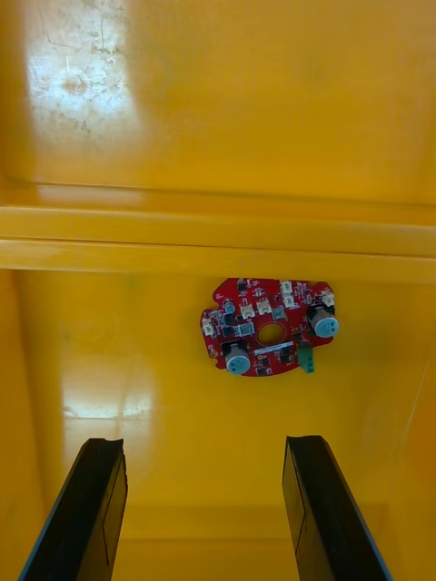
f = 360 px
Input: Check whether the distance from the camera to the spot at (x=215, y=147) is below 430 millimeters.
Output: yes
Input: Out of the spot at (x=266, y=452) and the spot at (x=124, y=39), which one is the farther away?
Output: spot at (x=266, y=452)
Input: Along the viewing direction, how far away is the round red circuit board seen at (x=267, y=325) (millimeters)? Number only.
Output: 249
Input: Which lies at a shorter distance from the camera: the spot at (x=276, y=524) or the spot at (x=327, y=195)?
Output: spot at (x=327, y=195)
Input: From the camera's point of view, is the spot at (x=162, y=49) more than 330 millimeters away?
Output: no
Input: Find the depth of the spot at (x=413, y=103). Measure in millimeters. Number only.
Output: 211
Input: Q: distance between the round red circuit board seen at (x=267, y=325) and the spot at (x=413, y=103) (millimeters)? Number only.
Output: 164
